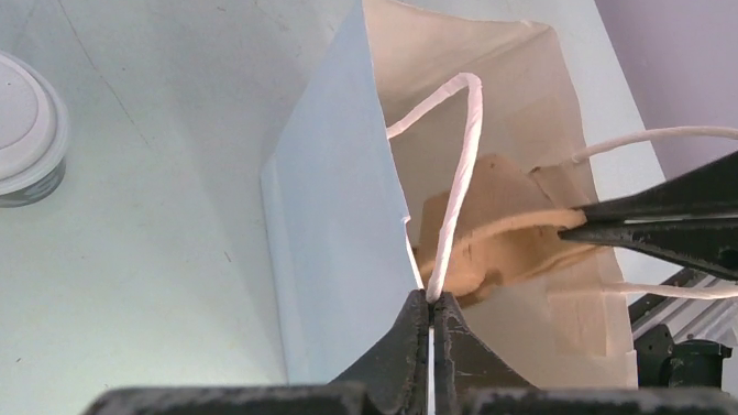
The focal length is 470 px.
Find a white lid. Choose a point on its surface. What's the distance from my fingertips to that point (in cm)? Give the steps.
Where the fingertips would meet: pixel (433, 301), depth ≈ 14.9 cm
White lid: pixel (12, 113), depth ≈ 26.7 cm
Forward = object depth - fingertip depth = 26.7 - 14.9 = 11.8 cm
Right of the fingertips ≈ -24.1 cm
Down from the fingertips ≈ -9.2 cm
Distance = √(forward² + right² + down²) = √(11.8² + (-24.1)² + (-9.2)²) = 28.4 cm
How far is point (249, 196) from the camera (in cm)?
42.1
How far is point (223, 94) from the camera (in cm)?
42.6
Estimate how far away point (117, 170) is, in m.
0.374
